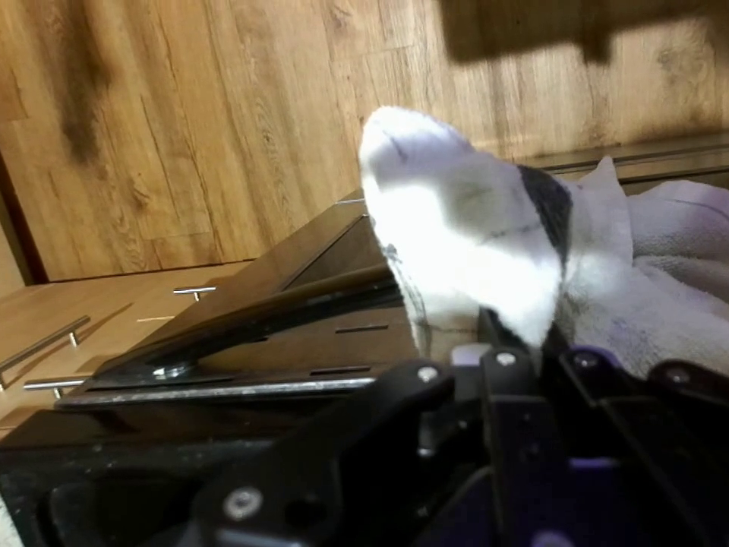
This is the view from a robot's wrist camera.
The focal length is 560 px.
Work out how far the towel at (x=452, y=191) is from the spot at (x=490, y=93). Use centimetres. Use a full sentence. As the crow flies, the towel at (x=452, y=191) to the spot at (x=490, y=93) is 102 centimetres.
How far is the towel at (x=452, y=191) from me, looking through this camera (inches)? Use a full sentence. The range from the camera to the towel at (x=452, y=191) is 6 inches.
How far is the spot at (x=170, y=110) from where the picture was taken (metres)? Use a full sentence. The spot at (x=170, y=110) appears at a camera distance of 1.22 metres.
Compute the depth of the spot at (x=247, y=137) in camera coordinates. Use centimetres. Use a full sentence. From the lens, the spot at (x=247, y=137) is about 121 centimetres away.
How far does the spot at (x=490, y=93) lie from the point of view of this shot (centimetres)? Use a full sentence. The distance between the lens and the spot at (x=490, y=93) is 110 centimetres.
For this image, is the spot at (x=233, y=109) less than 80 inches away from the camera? Yes.
